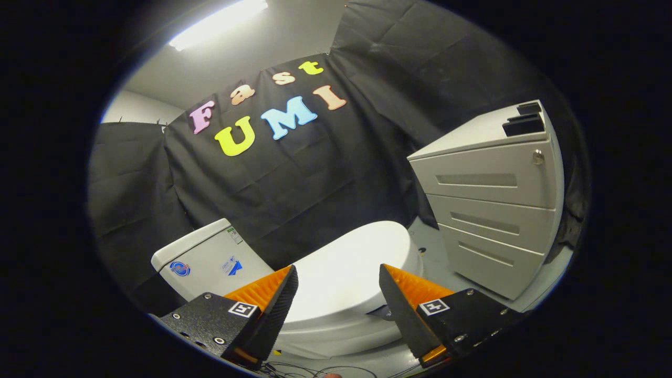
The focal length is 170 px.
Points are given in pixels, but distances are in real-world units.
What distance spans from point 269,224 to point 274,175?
35.6cm

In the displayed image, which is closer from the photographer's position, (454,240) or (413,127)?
(454,240)

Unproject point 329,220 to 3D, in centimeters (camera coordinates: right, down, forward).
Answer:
(-8.0, 17.8, 109.0)

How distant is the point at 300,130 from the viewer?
1.07 m

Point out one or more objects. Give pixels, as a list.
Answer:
- closed toilet lid (351, 268)

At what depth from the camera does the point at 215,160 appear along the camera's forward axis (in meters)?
0.94

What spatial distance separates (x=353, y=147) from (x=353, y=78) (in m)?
0.69

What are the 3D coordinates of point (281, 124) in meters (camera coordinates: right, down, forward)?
(-0.424, -0.571, 1.054)

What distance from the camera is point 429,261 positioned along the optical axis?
699 millimetres

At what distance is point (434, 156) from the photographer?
381mm

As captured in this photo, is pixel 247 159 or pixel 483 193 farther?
pixel 247 159

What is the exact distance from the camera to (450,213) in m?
0.45

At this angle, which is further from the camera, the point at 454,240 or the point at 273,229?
the point at 273,229

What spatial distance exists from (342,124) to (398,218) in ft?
2.88

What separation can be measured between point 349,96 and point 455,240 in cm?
129.6

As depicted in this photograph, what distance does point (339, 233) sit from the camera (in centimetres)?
110.5

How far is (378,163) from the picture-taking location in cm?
117.7

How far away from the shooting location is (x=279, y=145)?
3.417 feet
